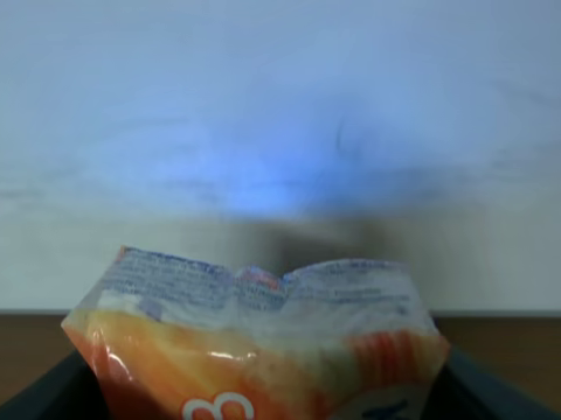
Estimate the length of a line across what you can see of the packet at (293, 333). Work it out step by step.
True size ≈ 6.8 cm
Edge pixels: (67, 333), (438, 333)
Apparent size = 438 - 67 = 371 px
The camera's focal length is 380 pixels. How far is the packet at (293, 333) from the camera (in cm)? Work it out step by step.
Distance from the camera = focal length × true size / apparent size = 380 × 6.8 / 371 = 7.0 cm
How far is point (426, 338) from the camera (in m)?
0.07
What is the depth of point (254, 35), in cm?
11.3
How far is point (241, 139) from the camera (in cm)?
14.2
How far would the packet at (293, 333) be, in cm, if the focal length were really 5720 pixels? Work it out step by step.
Distance from the camera = focal length × true size / apparent size = 5720 × 6.8 / 371 = 104.8 cm
